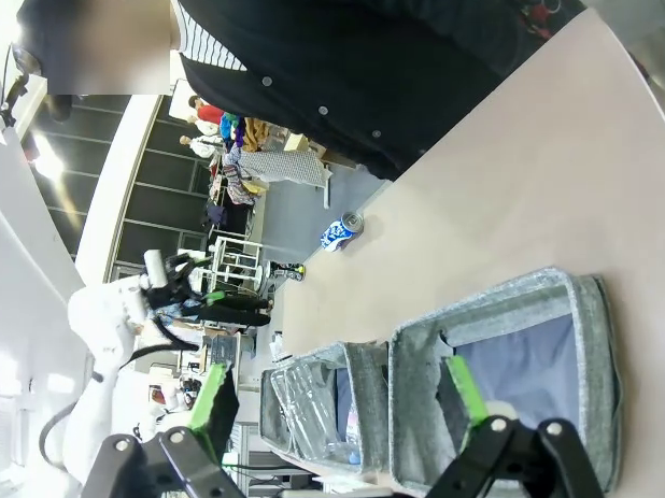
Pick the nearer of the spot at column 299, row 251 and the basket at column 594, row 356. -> basket at column 594, row 356
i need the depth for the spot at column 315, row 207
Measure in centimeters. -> 388.4
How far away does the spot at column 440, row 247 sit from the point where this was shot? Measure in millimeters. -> 586
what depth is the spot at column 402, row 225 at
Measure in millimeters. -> 703
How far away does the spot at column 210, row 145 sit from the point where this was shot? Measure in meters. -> 5.264
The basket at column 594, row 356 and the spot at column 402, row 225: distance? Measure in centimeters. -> 47.1
